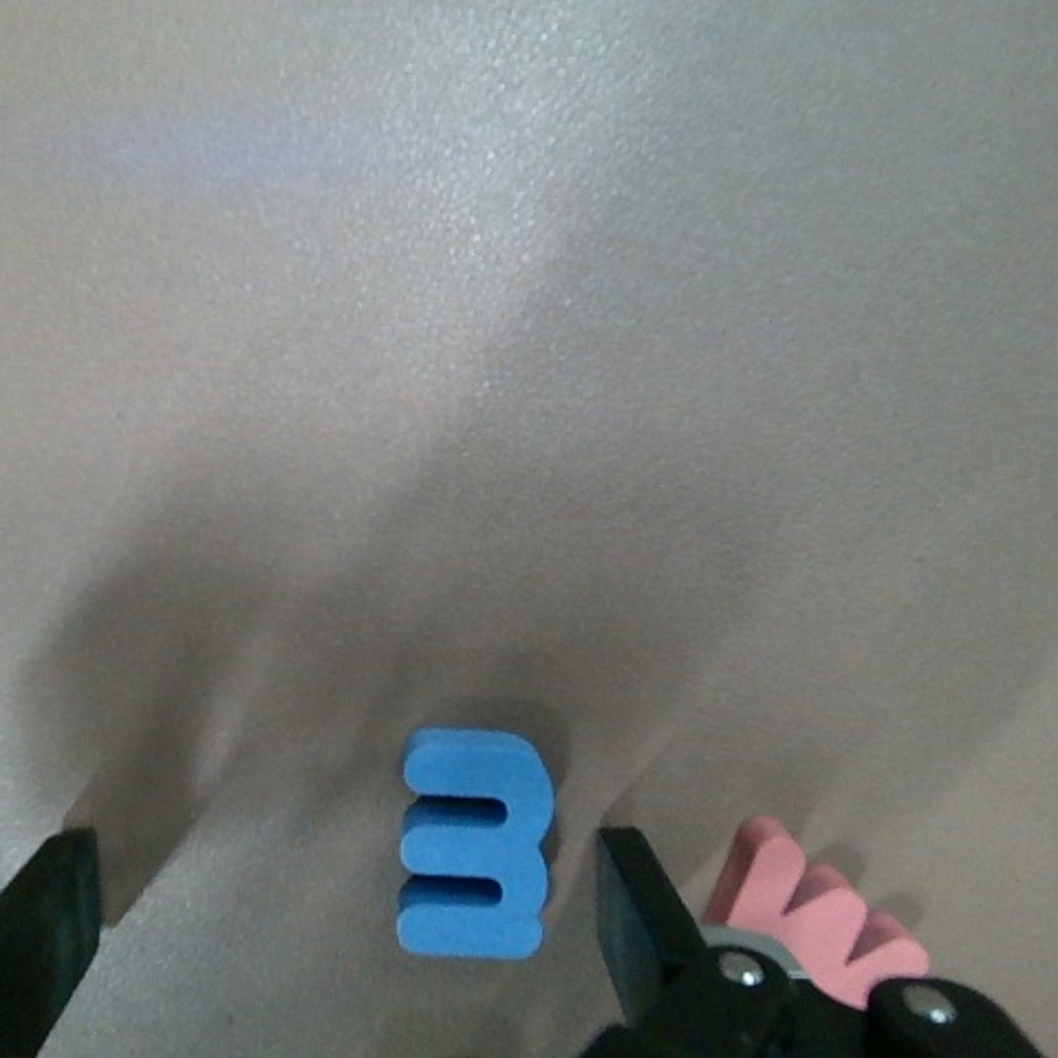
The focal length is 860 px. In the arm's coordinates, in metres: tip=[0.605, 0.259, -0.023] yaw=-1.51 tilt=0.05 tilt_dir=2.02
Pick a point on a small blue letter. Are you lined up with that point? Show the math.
Small blue letter: pixel (477, 845)
Where the gripper would land: (347, 842)
Offset right in the picture ≈ 0.024 m
Offset up in the picture ≈ 0.013 m
Picture right, in the arm's axes = (cos(yaw), sin(yaw)) = (cos(-1.51), sin(-1.51)) = (0.061, -0.998)
Picture up, in the arm's axes = (-sin(yaw), cos(yaw)) = (0.998, 0.061)
Move = offset right * picture right + offset up * picture up = 0.024 * (0.061, -0.998) + 0.013 * (0.998, 0.061) = (0.014, -0.023) m
Goal = tip + move = (0.605, 0.259) + (0.014, -0.023) = (0.619, 0.236) m
Distance to move = sqrt(0.014^2 + (-0.023)^2) = 0.027 m
Lined up (within 0.02 m)? 0.027 >= 0.02, so no
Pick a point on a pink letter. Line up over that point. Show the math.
Pink letter: pixel (818, 913)
Where the gripper would land: (347, 842)
Offset right in the picture ≈ 0.079 m
Offset up in the picture ≈ 0.001 m
Picture right, in the arm's axes = (cos(yaw), sin(yaw)) = (cos(-1.51), sin(-1.51)) = (0.061, -0.998)
Picture up, in the arm's axes = (-sin(yaw), cos(yaw)) = (0.998, 0.061)
Move = offset right * picture right + offset up * picture up = 0.079 * (0.061, -0.998) + 0.001 * (0.998, 0.061) = (0.006, -0.079) m
Goal = tip + move = (0.605, 0.259) + (0.006, -0.079) = (0.611, 0.180) m
Distance to move = sqrt(0.006^2 + (-0.079)^2) = 0.079 m
Already lined up (within 0.02 m)? 0.079 >= 0.02, so no
